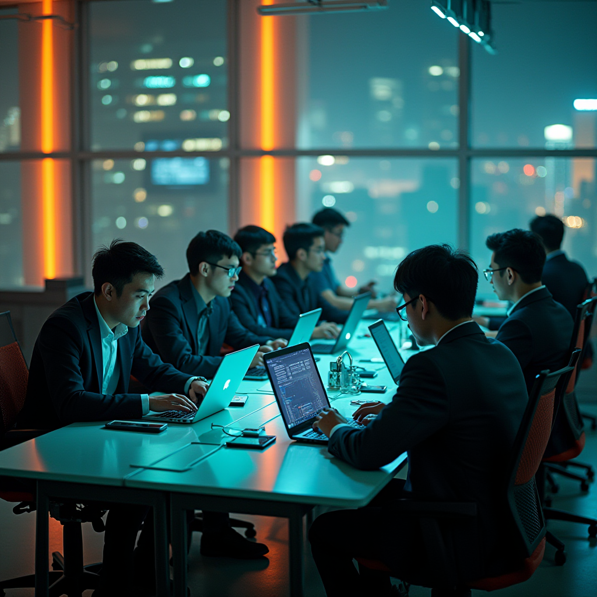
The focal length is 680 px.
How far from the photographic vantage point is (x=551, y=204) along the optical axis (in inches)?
254

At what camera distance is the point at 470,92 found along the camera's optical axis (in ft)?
20.9

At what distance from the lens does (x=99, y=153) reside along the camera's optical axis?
7004 mm

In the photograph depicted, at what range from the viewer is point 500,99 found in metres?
6.38

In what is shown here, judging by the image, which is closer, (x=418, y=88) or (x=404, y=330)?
(x=404, y=330)

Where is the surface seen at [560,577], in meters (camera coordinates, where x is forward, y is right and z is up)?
(2.95, 1.14, -1.22)

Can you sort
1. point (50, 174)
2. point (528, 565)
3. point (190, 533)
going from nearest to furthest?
1. point (528, 565)
2. point (190, 533)
3. point (50, 174)

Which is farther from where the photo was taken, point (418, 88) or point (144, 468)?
point (418, 88)

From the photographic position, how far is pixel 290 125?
6680 mm

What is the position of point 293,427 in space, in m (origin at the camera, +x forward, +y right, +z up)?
(2.30, -0.02, -0.44)

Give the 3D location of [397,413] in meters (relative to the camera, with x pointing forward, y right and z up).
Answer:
(1.85, 0.27, -0.31)

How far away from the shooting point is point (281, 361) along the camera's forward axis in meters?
2.29

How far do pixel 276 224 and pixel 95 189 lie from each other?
6.65ft

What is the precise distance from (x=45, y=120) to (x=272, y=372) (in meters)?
5.97

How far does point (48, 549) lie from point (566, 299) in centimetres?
392

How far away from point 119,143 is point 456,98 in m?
3.42

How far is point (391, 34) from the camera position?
21.2 ft

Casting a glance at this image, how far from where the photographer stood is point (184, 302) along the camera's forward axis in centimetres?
345

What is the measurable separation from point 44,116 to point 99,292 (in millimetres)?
5271

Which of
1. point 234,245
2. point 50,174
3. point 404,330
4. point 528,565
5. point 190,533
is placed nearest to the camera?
point 528,565

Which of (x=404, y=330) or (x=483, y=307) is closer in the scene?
(x=404, y=330)

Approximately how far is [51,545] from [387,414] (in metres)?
2.12

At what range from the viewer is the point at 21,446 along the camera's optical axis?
2.21 m
